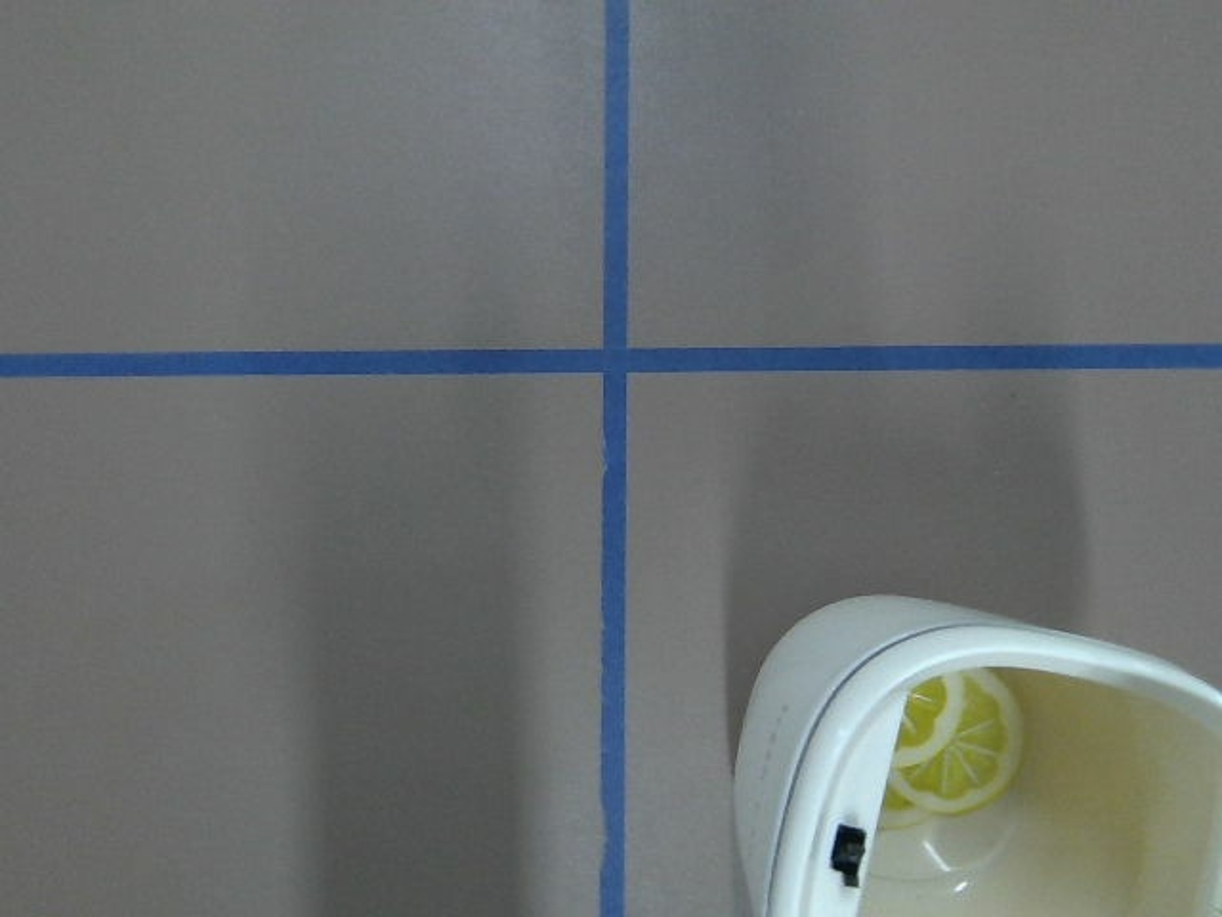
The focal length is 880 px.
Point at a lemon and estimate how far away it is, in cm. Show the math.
Location: (965, 774)
Endpoints: (928, 809), (1009, 693)
Span in pixels = √((1009 − 928)² + (809 − 693)²) = 141 px
Actual span ≈ 5.5 cm
Depth = focal length × actual span ÷ span in pixels = 880 × 5.5 ÷ 141 = 34.3 cm
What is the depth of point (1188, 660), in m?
0.359
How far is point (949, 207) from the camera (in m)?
0.369
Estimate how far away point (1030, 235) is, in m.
0.368
